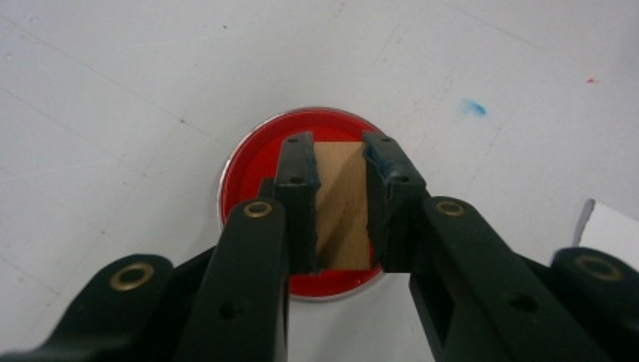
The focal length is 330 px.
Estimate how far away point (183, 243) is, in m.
0.14
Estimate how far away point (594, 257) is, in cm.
6.5
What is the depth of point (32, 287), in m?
0.14
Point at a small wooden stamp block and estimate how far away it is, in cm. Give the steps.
Location: (344, 204)
Endpoints: (340, 141), (344, 270)
Size in pixels = sqrt((344 - 340)^2 + (270 - 141)^2) = 129 px
Physical size: about 3.9 cm
Distance from the camera = focal length * physical size / size in pixels = 330 * 3.9 / 129 = 10.0 cm
